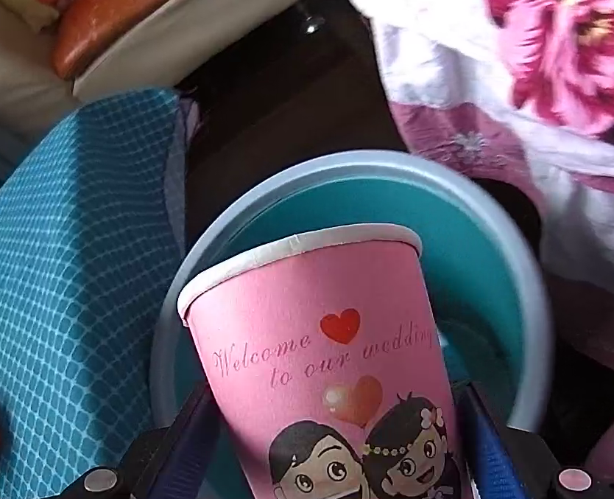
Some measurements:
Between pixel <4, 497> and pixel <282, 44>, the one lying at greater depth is pixel <282, 44>.
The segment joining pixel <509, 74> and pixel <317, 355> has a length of 0.20 m.
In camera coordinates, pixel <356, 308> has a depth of 0.09 m.
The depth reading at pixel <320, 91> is 1.06 m.
